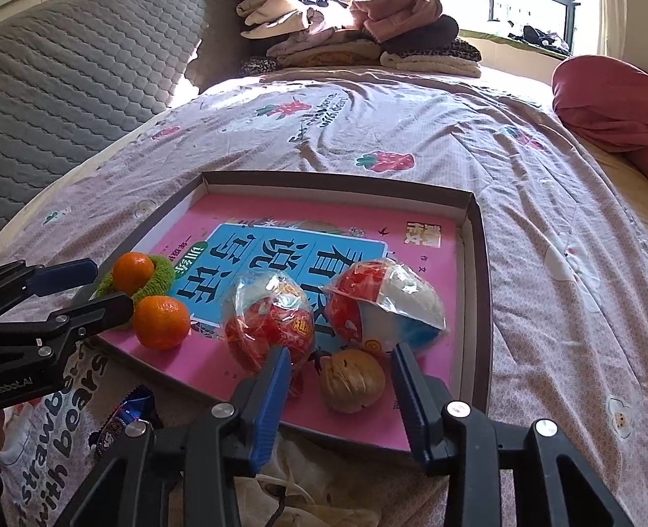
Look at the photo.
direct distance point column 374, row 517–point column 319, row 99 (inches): 25.7
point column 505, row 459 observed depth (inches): 2.3
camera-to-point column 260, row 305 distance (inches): 5.7
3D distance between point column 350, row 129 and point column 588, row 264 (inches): 14.8
